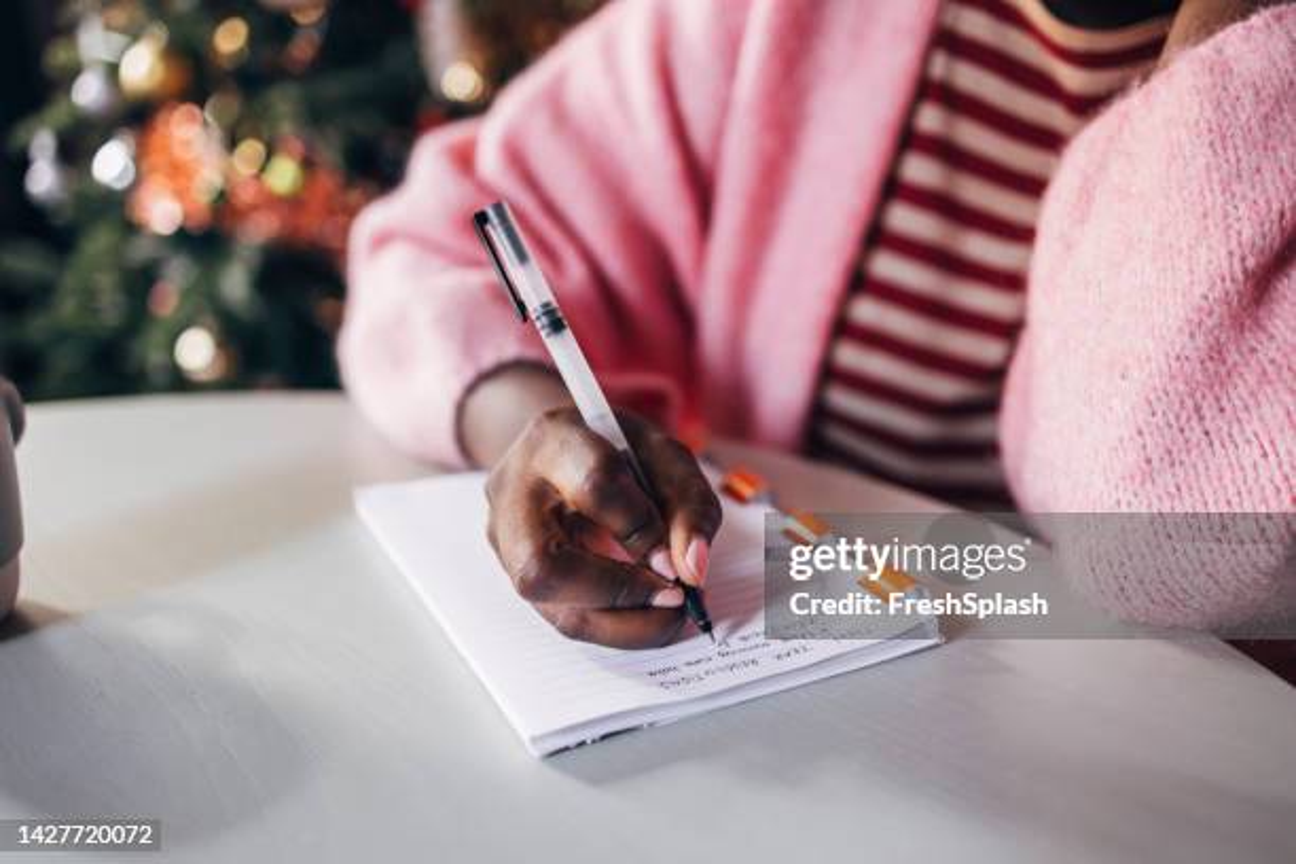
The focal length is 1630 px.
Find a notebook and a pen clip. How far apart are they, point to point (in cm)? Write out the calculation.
Notebook: pixel (598, 674), depth ≈ 47.0 cm
Pen clip: pixel (498, 261), depth ≈ 51.8 cm
Gap across the image ≈ 12.8 cm
Depth gap = 51.8 - 47.0 = 4.8 cm
Straight-line distance = √(gap across the image² + depth gap²) = √(12.8² + 4.8²) = 13.7 cm
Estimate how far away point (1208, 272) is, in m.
0.502
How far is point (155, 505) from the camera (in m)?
0.602
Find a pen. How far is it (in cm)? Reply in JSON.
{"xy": [562, 350], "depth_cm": 51.5}
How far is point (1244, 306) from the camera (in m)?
0.502
